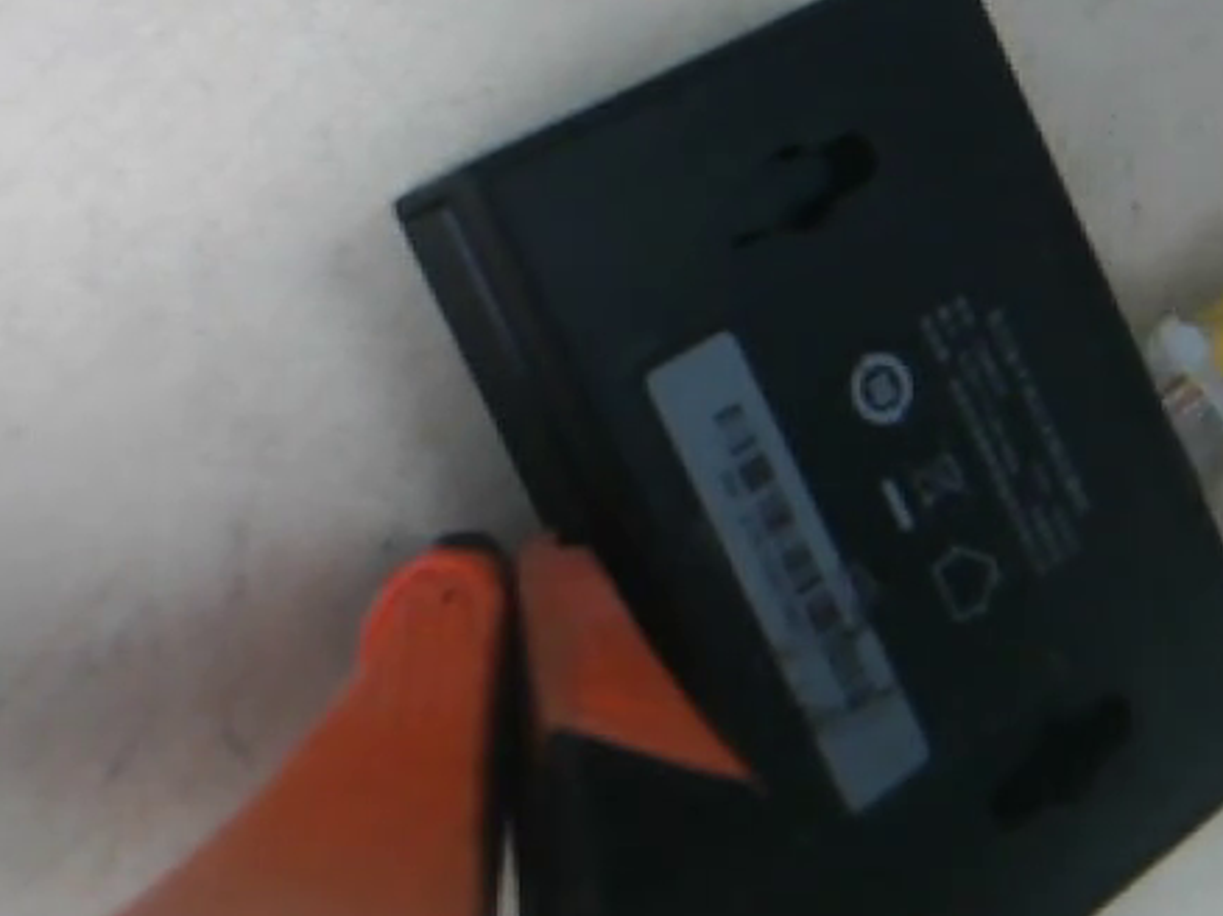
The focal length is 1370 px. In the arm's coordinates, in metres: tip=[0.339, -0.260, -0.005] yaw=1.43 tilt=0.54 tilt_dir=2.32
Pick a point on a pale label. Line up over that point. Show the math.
Pale label: at (786, 540)
Where the gripper would land: (496, 623)
Error right in the image ≈ 0.016 m
Error up in the image ≈ 0.010 m
Image right, in the arm's axes = (cos(yaw), sin(yaw)) = (cos(1.43), sin(1.43)) = (0.140, 0.990)
Image up, in the arm's axes = (-sin(yaw), cos(yaw)) = (-0.990, 0.140)
Move = error right × image right + error up × image up = 0.016 × (0.140, 0.990) + 0.010 × (-0.990, 0.140) = (-0.008, 0.017) m
Goal = tip + move = (0.339, -0.260) + (-0.008, 0.017) = (0.331, -0.243) m
Length of the move = √((-0.008)² + 0.017²) = 0.019 m
Lined up already (within 0.02 m)? 0.019 < 0.02, so yes
